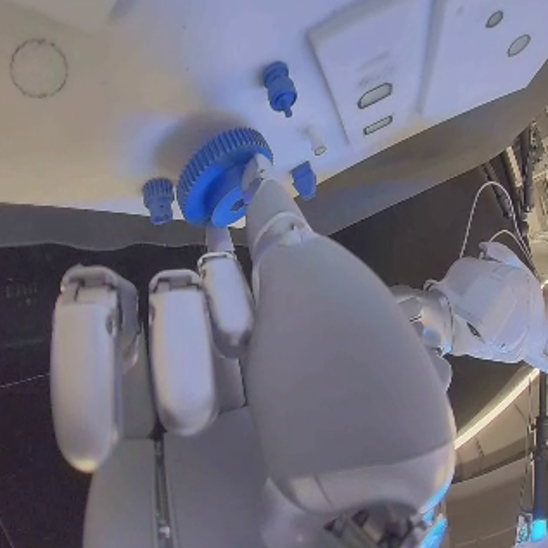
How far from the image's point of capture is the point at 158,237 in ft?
0.825

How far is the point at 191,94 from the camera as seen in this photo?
9.4 cm

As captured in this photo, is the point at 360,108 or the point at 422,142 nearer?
the point at 360,108

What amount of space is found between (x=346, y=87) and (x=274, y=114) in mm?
45

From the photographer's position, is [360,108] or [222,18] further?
[360,108]

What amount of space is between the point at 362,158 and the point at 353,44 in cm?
15.9

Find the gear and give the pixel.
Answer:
(223, 175)

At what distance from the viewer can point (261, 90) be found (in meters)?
0.107

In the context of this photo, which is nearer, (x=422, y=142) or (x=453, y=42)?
(x=453, y=42)

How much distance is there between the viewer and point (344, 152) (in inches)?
8.07

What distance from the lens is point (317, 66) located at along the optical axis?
0.100m

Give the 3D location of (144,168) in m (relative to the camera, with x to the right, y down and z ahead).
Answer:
(-0.083, -0.053, 0.129)

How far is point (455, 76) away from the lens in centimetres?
11.1

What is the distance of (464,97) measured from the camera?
140mm

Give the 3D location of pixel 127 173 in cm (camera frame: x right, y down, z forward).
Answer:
(-9.4, -5.0, 12.5)

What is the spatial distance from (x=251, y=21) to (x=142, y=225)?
187mm

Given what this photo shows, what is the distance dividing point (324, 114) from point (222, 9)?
9.7cm

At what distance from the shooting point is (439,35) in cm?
7.7
